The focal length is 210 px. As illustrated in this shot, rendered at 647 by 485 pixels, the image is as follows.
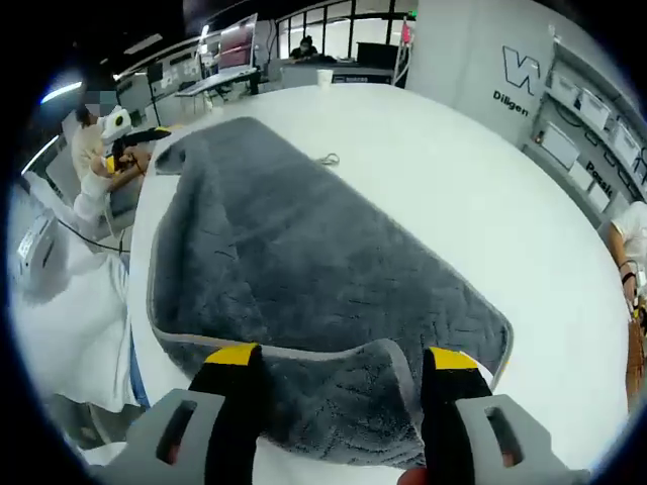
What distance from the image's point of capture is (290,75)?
1.933 meters

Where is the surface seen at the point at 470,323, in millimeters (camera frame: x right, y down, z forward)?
(131, 69, 168)

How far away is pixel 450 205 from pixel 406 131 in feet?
0.915

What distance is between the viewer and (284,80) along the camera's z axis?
2.035 m

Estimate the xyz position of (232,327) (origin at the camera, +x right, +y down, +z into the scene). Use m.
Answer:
(-0.085, 0.064, 0.157)

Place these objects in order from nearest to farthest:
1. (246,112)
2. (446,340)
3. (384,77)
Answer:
(446,340)
(246,112)
(384,77)

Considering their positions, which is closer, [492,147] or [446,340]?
[446,340]

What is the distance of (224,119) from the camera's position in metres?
0.497

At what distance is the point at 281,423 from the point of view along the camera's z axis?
4.22 inches

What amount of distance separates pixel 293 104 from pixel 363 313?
663 millimetres

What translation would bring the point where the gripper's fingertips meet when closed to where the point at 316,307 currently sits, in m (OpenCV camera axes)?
(-0.026, -0.008, 0.051)

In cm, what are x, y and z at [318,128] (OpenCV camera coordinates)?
(-3.4, -27.4, 42.0)

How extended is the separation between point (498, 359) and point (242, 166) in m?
0.422

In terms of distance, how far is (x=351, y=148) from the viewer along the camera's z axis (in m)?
0.365

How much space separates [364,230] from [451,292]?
0.113 metres

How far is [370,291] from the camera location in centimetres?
18.8

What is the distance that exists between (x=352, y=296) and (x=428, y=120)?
0.646 m

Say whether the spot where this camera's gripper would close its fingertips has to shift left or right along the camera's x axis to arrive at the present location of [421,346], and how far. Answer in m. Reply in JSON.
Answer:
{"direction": "right", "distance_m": 0.062}

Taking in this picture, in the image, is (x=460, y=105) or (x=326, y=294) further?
(x=460, y=105)

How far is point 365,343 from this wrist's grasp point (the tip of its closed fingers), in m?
0.039

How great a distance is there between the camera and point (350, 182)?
297 millimetres

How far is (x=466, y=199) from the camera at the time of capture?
298mm

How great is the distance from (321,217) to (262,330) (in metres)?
0.137

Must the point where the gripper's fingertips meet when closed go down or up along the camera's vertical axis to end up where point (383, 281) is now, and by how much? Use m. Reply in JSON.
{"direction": "up", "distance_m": 0.028}

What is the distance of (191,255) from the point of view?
0.626ft

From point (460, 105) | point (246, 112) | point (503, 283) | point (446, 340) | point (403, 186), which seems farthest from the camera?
point (460, 105)

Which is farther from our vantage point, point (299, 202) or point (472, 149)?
point (472, 149)
